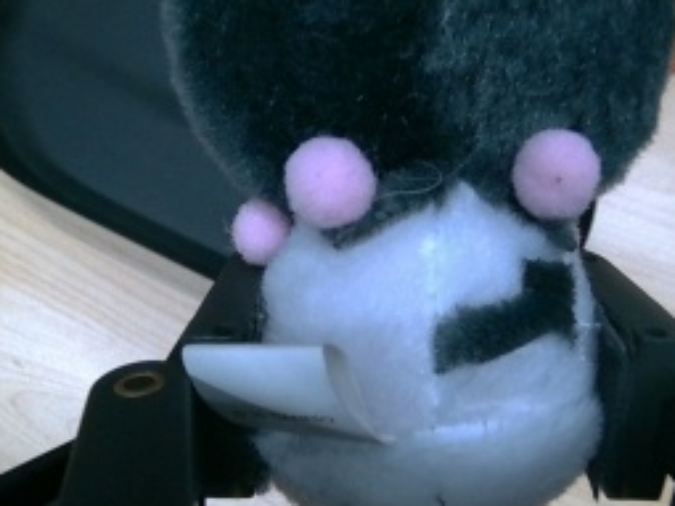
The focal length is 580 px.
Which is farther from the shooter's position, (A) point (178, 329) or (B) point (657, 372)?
(A) point (178, 329)

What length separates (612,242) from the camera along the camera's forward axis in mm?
261

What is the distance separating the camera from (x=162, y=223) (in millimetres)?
274

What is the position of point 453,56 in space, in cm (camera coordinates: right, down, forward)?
(1.3, -2.2, 6.3)

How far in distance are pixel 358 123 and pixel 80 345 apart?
0.812 ft

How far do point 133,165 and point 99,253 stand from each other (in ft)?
0.146

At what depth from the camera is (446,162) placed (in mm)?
66

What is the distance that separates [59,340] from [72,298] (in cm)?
2.1

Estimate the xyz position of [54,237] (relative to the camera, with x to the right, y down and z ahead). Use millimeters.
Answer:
(-134, -7, 279)

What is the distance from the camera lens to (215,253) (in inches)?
10.68

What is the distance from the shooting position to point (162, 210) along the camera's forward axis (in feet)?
0.901

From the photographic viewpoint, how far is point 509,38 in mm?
63

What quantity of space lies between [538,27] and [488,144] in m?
0.014

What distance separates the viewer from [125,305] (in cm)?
27.4

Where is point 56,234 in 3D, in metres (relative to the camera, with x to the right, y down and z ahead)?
(-0.133, -0.009, 0.279)

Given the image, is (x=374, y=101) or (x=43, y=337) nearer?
(x=374, y=101)

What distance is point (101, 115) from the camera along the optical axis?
0.280 meters

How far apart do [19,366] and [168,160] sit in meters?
0.119

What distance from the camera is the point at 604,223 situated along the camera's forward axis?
26.2 centimetres

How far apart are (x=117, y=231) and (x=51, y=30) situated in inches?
4.21

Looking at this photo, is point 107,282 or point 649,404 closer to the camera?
point 649,404
